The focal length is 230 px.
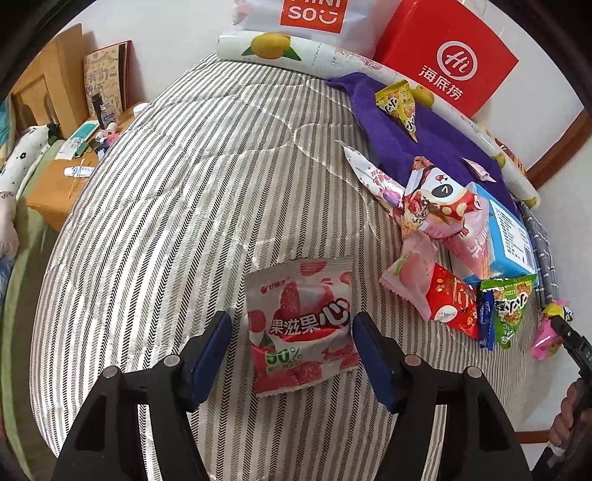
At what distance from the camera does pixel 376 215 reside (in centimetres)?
18.3

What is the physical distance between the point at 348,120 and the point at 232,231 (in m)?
0.208

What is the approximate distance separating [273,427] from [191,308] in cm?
8.4

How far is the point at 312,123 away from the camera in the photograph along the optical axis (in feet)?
0.707

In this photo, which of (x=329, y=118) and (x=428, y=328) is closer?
(x=428, y=328)

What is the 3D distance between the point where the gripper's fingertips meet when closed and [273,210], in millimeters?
75

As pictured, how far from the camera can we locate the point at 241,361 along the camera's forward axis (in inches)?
4.53

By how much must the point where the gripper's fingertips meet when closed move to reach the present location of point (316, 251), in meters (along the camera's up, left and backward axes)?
(0.039, -0.016, -0.024)

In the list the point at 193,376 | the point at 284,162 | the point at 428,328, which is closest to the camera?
the point at 193,376

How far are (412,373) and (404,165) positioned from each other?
0.530ft

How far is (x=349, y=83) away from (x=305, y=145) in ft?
0.567

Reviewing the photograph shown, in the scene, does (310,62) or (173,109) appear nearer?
(173,109)

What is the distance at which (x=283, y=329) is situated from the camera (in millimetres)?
111

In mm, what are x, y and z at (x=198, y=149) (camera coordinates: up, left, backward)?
(91, 79, -166)

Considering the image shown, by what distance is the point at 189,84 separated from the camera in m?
0.205

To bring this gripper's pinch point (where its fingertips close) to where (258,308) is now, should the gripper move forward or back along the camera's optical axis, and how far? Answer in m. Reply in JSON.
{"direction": "back", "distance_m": 0.020}

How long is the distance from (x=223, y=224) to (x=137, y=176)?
3.46 inches

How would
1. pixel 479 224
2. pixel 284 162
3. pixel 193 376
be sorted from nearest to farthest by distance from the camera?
1. pixel 193 376
2. pixel 479 224
3. pixel 284 162

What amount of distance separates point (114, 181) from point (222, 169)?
9.4 centimetres

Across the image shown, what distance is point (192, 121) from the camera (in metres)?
0.179

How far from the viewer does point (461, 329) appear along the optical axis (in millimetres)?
149

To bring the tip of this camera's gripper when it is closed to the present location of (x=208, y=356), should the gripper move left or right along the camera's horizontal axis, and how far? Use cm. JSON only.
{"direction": "left", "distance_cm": 3.4}

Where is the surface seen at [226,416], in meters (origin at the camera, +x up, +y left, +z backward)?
(-0.088, 0.037, -0.100)

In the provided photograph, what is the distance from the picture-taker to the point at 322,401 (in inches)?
4.56

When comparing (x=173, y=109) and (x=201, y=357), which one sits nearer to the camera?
(x=201, y=357)

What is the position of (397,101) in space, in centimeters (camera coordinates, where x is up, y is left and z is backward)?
(21.1, -14.4, -23.2)

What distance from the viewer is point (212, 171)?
0.526ft
